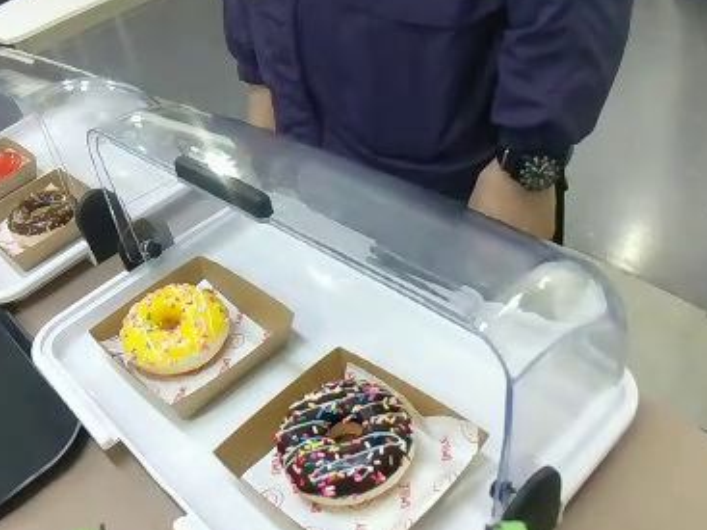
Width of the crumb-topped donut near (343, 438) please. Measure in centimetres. Somewhere near 9.0 cm.
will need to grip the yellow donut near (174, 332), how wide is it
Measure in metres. 0.090 m
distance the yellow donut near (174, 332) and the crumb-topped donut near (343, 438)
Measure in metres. The distance is about 0.179 m.
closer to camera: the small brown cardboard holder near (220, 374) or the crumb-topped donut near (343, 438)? I'd say the crumb-topped donut.
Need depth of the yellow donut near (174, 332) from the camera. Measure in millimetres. The camera is 566 mm from the yellow donut near (174, 332).
